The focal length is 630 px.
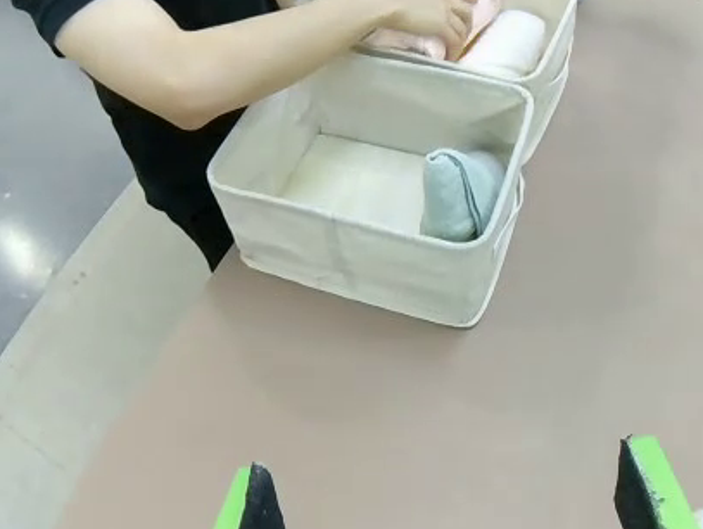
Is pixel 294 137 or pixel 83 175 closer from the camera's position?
pixel 294 137

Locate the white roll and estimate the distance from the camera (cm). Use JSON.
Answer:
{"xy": [510, 38], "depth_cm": 73.0}

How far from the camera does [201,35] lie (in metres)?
0.56

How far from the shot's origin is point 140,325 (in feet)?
5.59

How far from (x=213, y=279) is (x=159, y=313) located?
43.12 inches

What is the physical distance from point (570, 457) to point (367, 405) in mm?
203

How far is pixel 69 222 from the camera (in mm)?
1960

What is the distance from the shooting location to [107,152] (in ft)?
6.96

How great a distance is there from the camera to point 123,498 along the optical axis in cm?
57.0

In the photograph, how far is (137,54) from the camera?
0.53m

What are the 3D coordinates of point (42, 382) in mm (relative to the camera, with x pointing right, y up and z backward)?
(-895, -333, -1639)

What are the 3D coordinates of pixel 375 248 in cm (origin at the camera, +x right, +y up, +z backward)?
(2.2, 1.5, -56.7)

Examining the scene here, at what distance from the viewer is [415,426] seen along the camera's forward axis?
58.1 cm

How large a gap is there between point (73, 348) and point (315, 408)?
52.68 inches

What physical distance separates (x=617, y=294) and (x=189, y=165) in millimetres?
582

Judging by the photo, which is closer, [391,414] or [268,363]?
[391,414]

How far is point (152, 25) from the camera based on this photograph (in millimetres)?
542

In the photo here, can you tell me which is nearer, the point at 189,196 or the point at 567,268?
the point at 567,268
